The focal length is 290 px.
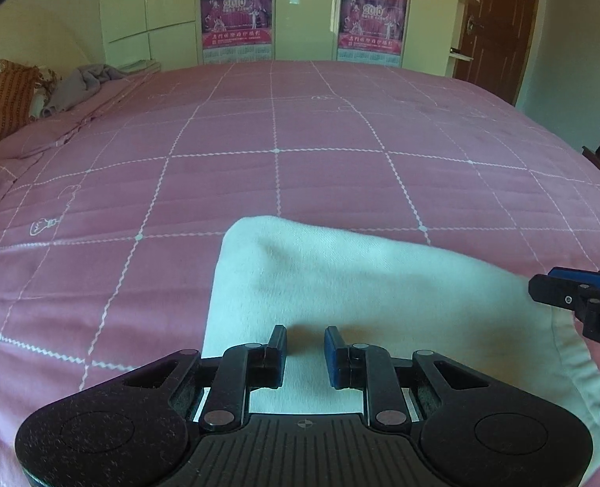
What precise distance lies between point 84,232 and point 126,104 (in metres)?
0.612

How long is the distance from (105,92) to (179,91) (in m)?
0.353

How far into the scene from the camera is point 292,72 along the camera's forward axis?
0.829m

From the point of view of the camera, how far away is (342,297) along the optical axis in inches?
6.54

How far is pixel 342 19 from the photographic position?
4.239ft

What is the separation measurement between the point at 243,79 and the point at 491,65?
7.983 ft

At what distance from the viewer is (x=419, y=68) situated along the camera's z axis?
1522 millimetres

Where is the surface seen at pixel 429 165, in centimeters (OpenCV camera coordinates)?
(18.7, -11.6, 38.8)

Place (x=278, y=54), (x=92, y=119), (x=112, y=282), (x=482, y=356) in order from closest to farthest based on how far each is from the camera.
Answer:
(x=482, y=356)
(x=112, y=282)
(x=92, y=119)
(x=278, y=54)

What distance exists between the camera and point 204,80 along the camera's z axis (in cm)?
78.7

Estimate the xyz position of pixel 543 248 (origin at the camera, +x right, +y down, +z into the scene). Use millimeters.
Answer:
(315, 1, 284)

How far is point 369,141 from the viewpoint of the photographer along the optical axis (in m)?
0.415

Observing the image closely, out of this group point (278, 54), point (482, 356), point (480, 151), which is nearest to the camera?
point (482, 356)

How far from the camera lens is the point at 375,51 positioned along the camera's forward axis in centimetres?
144.2

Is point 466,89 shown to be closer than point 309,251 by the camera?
No

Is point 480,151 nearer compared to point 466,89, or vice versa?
point 480,151

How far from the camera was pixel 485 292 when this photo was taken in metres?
0.178

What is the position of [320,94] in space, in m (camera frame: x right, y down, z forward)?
(0.045, -0.353, 0.630)

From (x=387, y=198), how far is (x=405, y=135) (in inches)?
7.34

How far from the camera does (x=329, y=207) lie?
0.315 m

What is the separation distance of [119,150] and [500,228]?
22.83 inches

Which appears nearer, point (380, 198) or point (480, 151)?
point (380, 198)

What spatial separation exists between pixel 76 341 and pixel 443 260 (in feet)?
0.986
